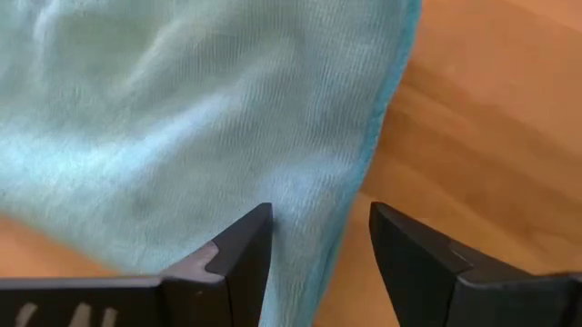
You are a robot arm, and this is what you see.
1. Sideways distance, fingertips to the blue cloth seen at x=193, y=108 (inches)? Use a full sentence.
In the left-right direction, the blue cloth seen at x=193, y=108 is displaced from the claw by 2.2 inches left.
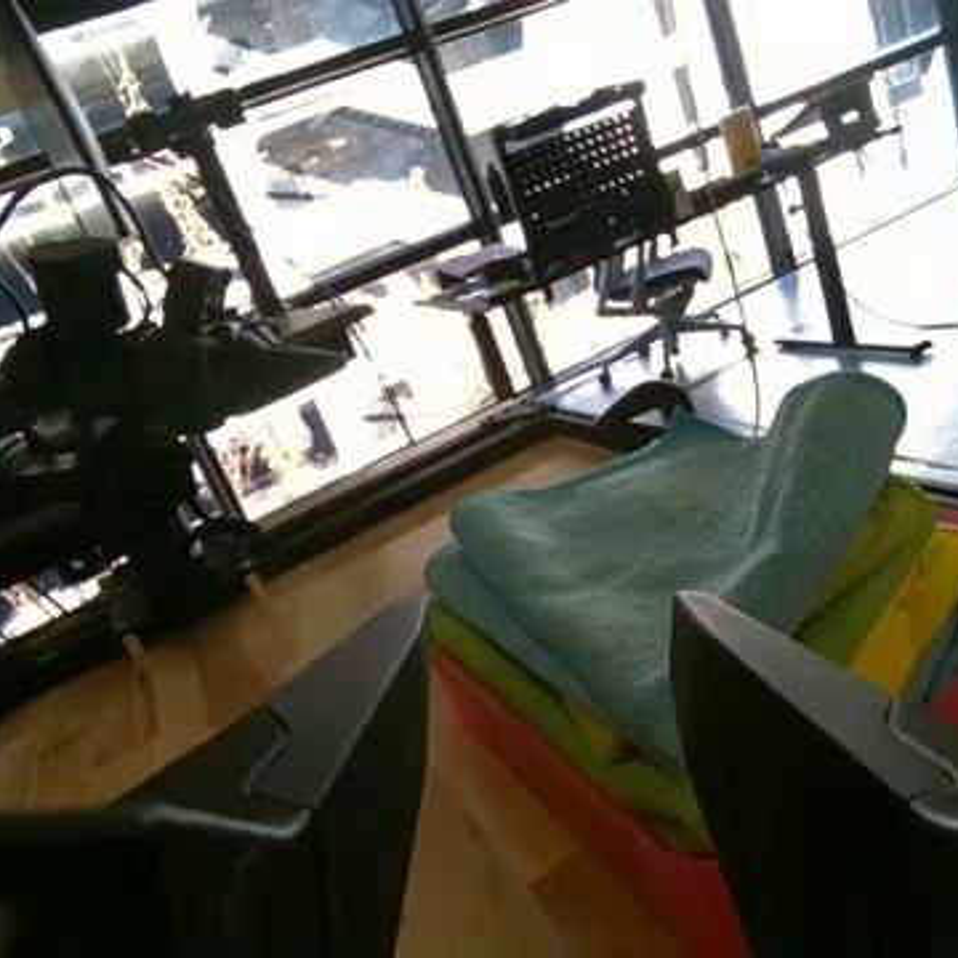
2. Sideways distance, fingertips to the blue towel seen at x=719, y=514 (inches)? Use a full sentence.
In the left-right direction, the blue towel seen at x=719, y=514 is displaced from the claw by 3.5 inches right.
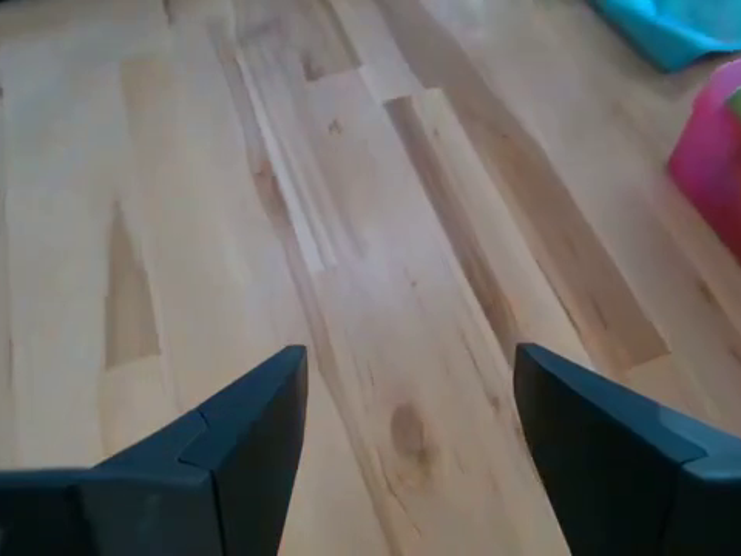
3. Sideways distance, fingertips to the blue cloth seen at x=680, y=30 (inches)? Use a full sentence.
In the left-right direction, the blue cloth seen at x=680, y=30 is displaced from the claw by 8.4 inches right.
